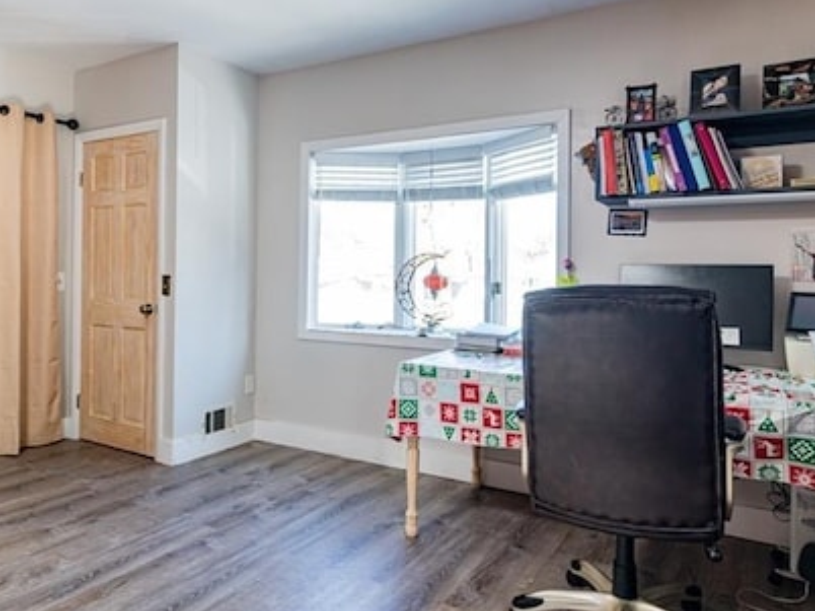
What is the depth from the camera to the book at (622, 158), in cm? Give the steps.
Edge pixels: (619, 129), (624, 194)
Actual span across the line of sight ≈ 29.7 cm
Span in pixels = √((624 - 619)² + (194 - 129)²) = 65 px
Focal length ≈ 600 px
Depth = focal length · actual span / span in pixels = 600 · 29.7 / 65 = 274.2 cm
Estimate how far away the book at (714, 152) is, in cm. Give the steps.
Edge pixels: (702, 122), (728, 191)
Actual span across the line of sight ≈ 30.8 cm
Span in pixels = √((728 - 702)² + (191 - 122)²) = 74 px
Depth = focal length · actual span / span in pixels = 600 · 30.8 / 74 = 249.7 cm
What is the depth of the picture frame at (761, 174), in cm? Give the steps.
Edge pixels: (739, 171), (783, 171)
Actual span across the line of sight ≈ 18.7 cm
Span in pixels = 783 - 739 = 44 px
Depth = focal length · actual span / span in pixels = 600 · 18.7 / 44 = 255.0 cm
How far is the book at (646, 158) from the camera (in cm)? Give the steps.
Edge pixels: (643, 131), (653, 194)
Actual span across the line of sight ≈ 28.1 cm
Span in pixels = √((653 - 643)² + (194 - 131)²) = 64 px
Depth = focal length · actual span / span in pixels = 600 · 28.1 / 64 = 263.4 cm
